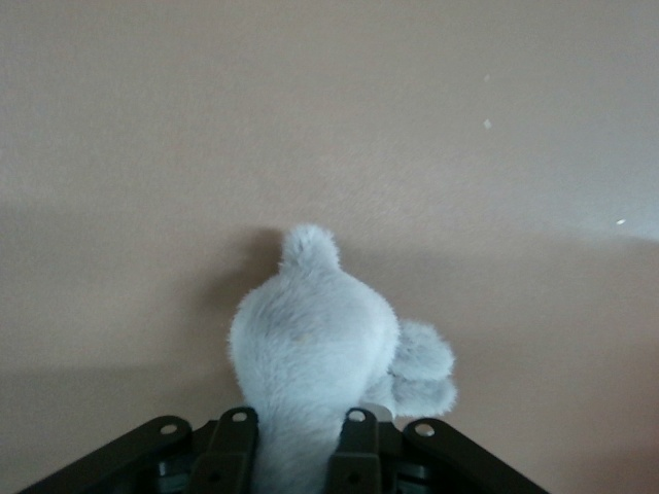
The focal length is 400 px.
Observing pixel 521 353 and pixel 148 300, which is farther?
pixel 521 353

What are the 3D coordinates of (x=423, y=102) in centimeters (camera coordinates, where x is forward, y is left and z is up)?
(20.2, -4.6, 7.6)

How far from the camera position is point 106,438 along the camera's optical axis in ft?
0.522

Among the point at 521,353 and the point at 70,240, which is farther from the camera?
the point at 521,353

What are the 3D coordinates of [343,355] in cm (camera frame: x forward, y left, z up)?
(12.8, -0.3, -3.3)

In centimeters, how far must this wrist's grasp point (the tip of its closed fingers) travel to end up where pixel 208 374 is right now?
4.5

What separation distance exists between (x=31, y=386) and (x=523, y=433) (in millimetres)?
262

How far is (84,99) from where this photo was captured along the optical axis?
0.482ft

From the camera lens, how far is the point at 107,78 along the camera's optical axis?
5.88 inches

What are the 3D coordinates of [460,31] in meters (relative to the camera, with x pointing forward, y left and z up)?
(0.207, -0.067, 0.115)

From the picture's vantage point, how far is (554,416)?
0.849 feet

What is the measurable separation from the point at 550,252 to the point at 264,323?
7.65 inches

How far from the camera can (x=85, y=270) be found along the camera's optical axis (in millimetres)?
152

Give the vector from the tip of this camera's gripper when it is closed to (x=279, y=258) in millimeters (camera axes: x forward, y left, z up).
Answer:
(16, 14, 59)

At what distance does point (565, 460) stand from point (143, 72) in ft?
1.090

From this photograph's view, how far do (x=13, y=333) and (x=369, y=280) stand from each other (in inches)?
5.75

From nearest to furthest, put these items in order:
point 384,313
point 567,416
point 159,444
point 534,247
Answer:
1. point 159,444
2. point 384,313
3. point 534,247
4. point 567,416

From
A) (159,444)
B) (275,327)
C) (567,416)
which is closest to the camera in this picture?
(159,444)

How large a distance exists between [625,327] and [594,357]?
0.115 feet

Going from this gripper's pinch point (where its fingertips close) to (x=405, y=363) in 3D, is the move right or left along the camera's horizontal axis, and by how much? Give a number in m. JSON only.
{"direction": "right", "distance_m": 0.041}

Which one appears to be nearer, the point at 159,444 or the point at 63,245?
the point at 159,444

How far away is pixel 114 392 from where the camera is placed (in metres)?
0.159

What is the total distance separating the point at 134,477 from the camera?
3.93 inches

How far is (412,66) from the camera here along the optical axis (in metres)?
0.198

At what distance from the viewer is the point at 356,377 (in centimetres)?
12.9

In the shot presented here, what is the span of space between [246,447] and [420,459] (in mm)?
47

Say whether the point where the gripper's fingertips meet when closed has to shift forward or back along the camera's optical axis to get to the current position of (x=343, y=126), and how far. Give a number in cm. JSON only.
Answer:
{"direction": "forward", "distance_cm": 2.2}
